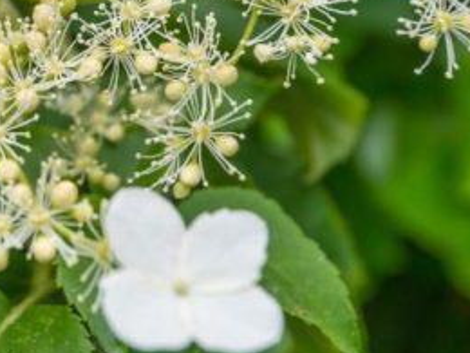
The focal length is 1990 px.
**quick check: the white sterile floret at <187, 277> or point <317, 122> closer to cam?**
the white sterile floret at <187, 277>

**What's the range from the camera to the young leaf at <293, 268>?**
31.7 cm

**Say how far the young leaf at <293, 268> is from the white sterile floret at <187, 277>.**
3.6 cm

**How far would I have to move to get from point <317, 122> to point <18, 73> in a straight line?**
9.2 cm

**Let me know whether point <18, 73> is farther from the camera than 10 cm.**
yes

**Assess if point <60, 143> is at a larger distance from the camera than point <141, 239>.**
yes

**Can you estimate how far point <141, 239> is from point <60, 143>?**
5.4 cm

